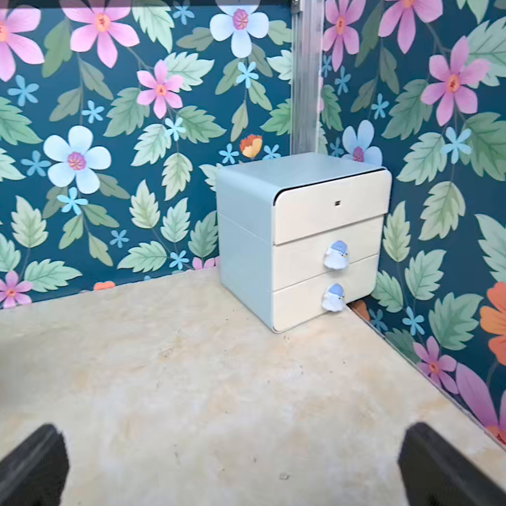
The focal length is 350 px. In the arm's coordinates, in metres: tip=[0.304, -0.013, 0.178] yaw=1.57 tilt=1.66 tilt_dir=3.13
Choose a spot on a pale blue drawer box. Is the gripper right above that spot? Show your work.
Pale blue drawer box: pixel (304, 241)
Where the gripper would land: below the image
Offset right in the image ≈ 0.083 m
Offset up in the image ≈ 0.294 m
Image right, in the arm's axes = (cos(yaw), sin(yaw)) = (cos(1.57), sin(1.57)) = (0.001, 1.000)
Image up, in the arm's axes = (-sin(yaw), cos(yaw)) = (-1.000, 0.001)
Move = offset right × image right + offset up × image up = 0.083 × (0.001, 1.000) + 0.294 × (-1.000, 0.001) = (-0.294, 0.083) m
Goal = tip + move = (0.304, -0.013) + (-0.294, 0.083) = (0.010, 0.070) m
Distance to move = √((-0.294)² + 0.083²) = 0.305 m
Lined up (within 0.02 m)? 0.305 ≥ 0.02, so no
